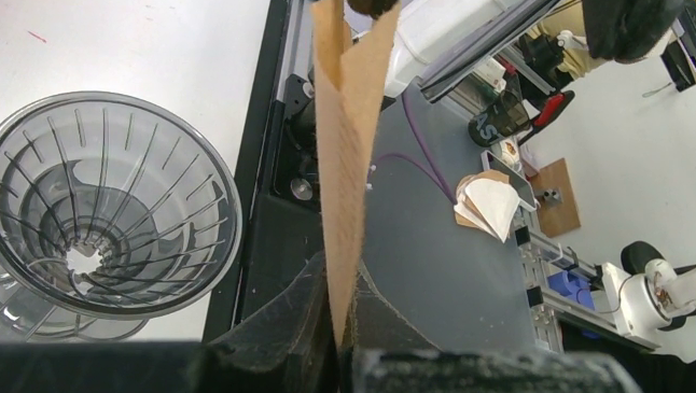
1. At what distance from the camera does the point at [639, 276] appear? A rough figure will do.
926 millimetres.
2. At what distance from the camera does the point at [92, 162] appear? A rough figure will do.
231 millimetres.
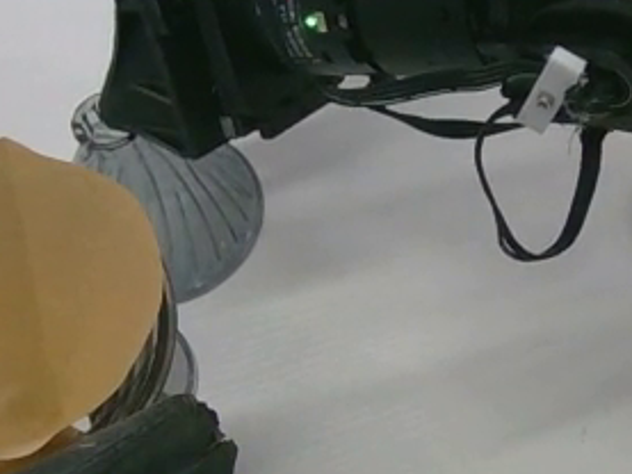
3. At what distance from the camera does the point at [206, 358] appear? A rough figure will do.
509 millimetres.
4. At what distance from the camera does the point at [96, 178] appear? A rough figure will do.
292 millimetres.
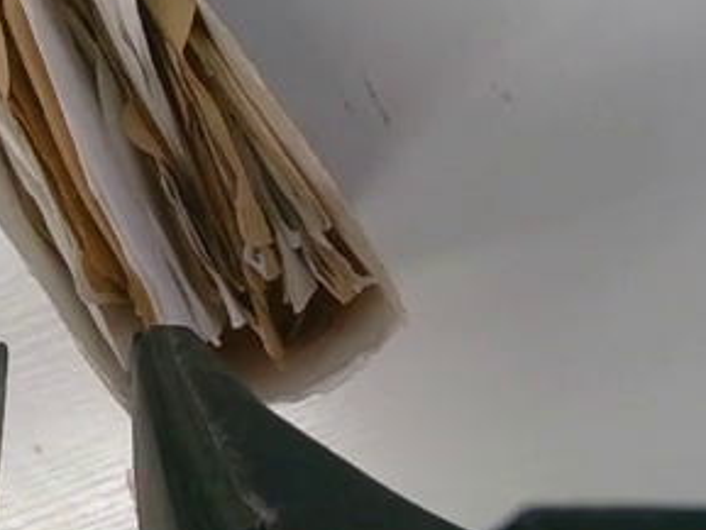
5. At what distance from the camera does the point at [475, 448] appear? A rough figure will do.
344 millimetres.
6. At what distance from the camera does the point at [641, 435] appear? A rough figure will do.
345 millimetres.
